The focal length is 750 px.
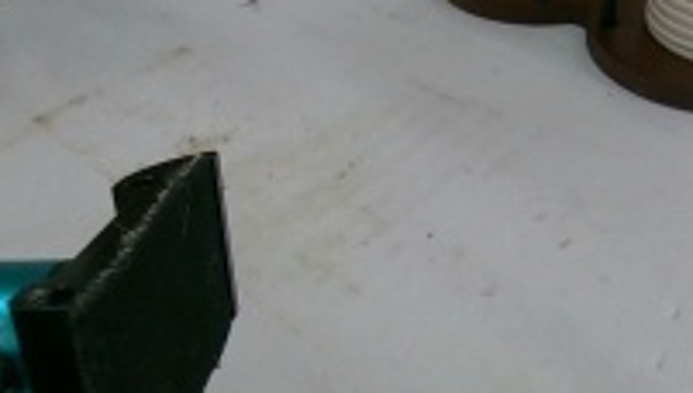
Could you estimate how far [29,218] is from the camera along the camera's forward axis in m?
0.28

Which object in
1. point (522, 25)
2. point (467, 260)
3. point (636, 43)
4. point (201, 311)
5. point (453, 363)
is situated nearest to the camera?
point (201, 311)

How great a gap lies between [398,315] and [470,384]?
0.109 feet

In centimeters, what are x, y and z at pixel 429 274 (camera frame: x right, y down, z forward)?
(2.7, 2.4, 23.4)

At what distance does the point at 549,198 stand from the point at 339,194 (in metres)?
0.07

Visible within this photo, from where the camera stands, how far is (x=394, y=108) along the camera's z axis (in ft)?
1.00

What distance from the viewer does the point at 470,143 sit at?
282 millimetres

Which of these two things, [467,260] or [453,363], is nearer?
[453,363]

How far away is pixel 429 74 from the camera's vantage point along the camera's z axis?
12.64 inches

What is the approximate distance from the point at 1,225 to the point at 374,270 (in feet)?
0.45

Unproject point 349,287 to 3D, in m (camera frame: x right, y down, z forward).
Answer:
(0.002, 0.029, 0.235)

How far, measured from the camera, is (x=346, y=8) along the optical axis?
14.80 inches

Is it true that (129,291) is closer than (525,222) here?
Yes

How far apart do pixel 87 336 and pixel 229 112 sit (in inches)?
9.85

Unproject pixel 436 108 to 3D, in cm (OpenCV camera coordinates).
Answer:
(3.7, -3.5, 30.2)

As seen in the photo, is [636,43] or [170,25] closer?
[636,43]

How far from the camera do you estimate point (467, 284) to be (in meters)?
0.23

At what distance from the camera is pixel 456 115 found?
0.975 feet

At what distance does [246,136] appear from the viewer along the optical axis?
30.4cm

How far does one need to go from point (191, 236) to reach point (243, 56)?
26.0 centimetres

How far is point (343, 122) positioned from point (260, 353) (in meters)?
0.11

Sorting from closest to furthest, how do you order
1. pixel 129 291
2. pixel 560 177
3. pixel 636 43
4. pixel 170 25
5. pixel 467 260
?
pixel 129 291, pixel 467 260, pixel 560 177, pixel 636 43, pixel 170 25

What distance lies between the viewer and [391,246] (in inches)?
9.70
